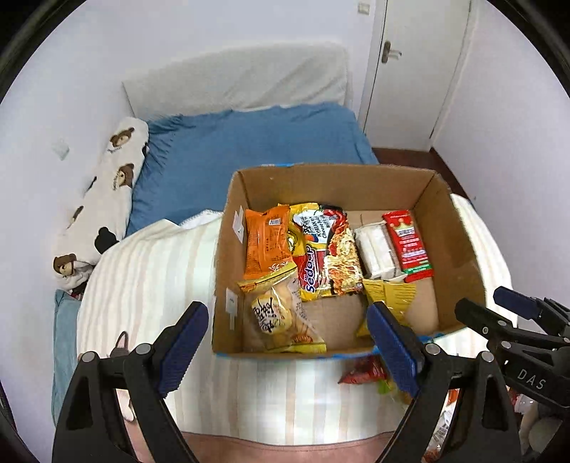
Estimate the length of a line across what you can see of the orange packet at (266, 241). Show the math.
True span ≈ 6.3 cm
Endpoints: (247, 243), (287, 240)
Span in the image = sqrt((287 - 247)^2 + (243 - 240)^2) = 40 px
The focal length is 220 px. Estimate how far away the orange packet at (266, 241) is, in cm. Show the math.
Depth = focal length * true span / span in the image = 220 * 6.3 / 40 = 34.6 cm
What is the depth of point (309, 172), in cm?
31.1
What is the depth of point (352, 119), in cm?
118.1
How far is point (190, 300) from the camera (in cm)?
31.1
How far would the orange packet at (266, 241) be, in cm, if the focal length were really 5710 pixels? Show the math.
Depth = focal length * true span / span in the image = 5710 * 6.3 / 40 = 899.3 cm
